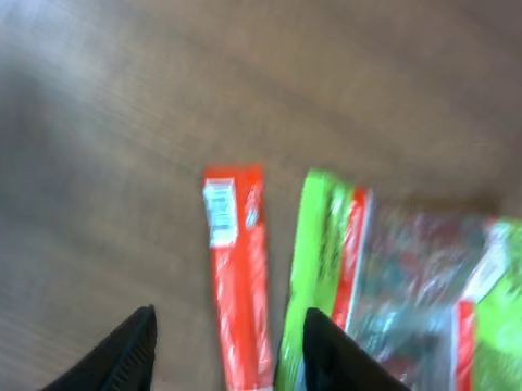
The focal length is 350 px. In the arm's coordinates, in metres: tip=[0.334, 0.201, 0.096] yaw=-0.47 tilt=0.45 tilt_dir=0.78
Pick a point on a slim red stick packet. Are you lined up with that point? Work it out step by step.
Slim red stick packet: at (238, 270)
Where the gripper would land: (201, 254)
Gap right in the picture ~ 0.021 m
Gap up in the picture ~ -0.010 m
Picture right, in the arm's axes = (cos(yaw), sin(yaw)) = (cos(-0.47), sin(-0.47)) = (0.892, -0.453)
Picture up, in the arm's axes = (-sin(yaw), cos(yaw)) = (0.453, 0.892)
Move = gap right * picture right + gap up * picture up = 0.021 * (0.892, -0.453) + (-0.010) * (0.453, 0.892) = (0.014, -0.018) m
Goal = tip + move = (0.334, 0.201) + (0.014, -0.018) = (0.348, 0.183) m
Length of the move = sqrt(0.014**2 + (-0.018)**2) = 0.023 m
Lined up (within 0.02 m)? 0.023 >= 0.02, so no
